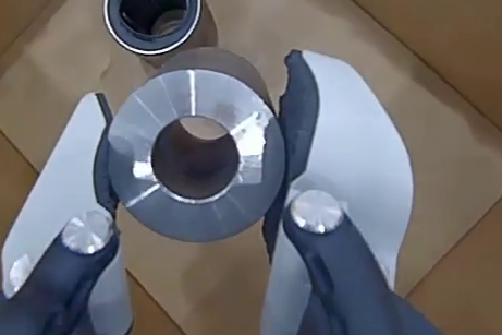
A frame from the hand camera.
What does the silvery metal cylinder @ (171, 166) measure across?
3.5 centimeters.
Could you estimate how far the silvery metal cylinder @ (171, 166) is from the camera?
10.5 centimeters.
